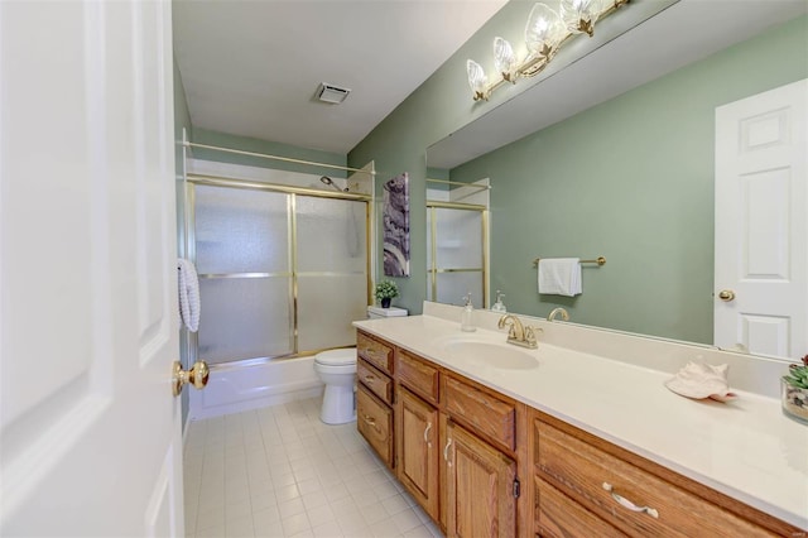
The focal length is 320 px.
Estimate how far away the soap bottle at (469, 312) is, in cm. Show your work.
Edge pixels: (469, 292), (468, 332)
Actual size ≈ 22.3 cm
Size in the image = √((469 − 468)² + (332 − 292)²) = 40 px
Depth = focal length × actual size / size in the image = 320 × 22.3 / 40 = 178.4 cm
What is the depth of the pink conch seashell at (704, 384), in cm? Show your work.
Edge pixels: (665, 386), (731, 391)
Actual size ≈ 18.1 cm
Size in the image = √((731 − 665)² + (391 − 386)²) = 66 px
Depth = focal length × actual size / size in the image = 320 × 18.1 / 66 = 87.8 cm
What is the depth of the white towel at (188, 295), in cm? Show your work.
Edge pixels: (187, 259), (191, 332)
Actual size ≈ 37.0 cm
Size in the image = √((191 − 187)² + (332 − 259)²) = 73 px
Depth = focal length × actual size / size in the image = 320 × 37.0 / 73 = 162.2 cm
